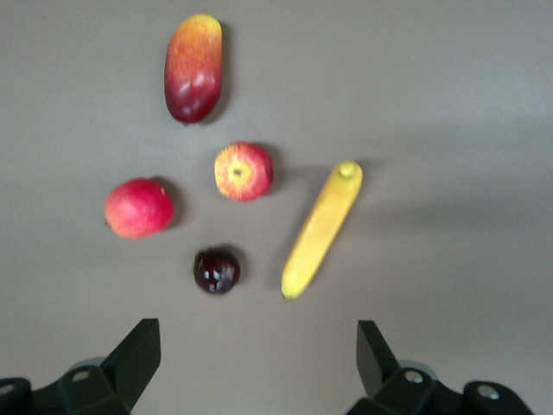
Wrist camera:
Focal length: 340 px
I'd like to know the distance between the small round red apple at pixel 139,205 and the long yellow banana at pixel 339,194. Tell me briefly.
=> It comes to 0.233 m.
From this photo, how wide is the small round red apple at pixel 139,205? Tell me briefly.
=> Best guess: 0.079 m.
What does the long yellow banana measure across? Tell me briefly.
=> 0.039 m
